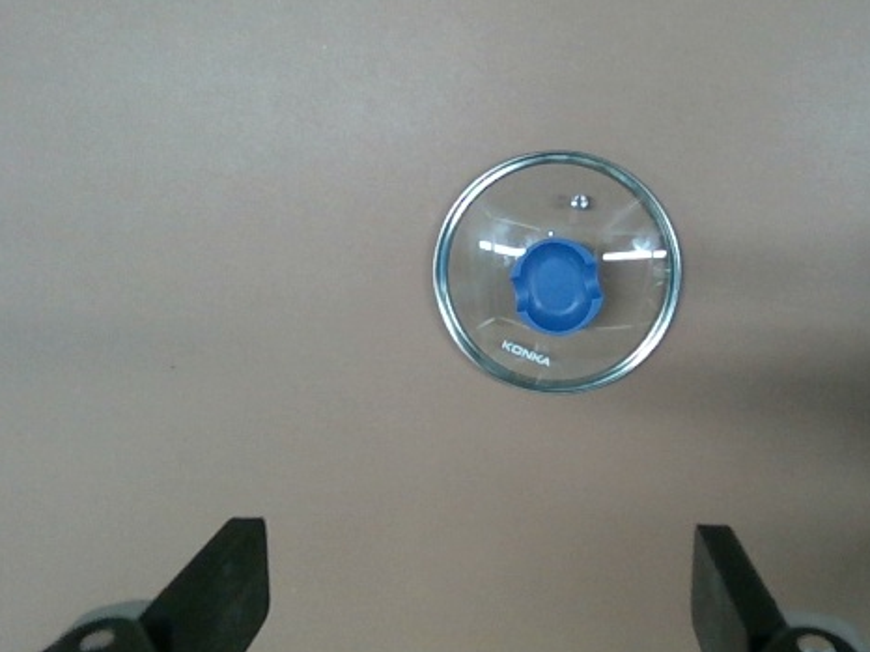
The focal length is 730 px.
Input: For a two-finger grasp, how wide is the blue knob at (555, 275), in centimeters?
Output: Approx. 5.3 centimeters
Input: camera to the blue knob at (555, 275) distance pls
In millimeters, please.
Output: Approx. 455 millimeters
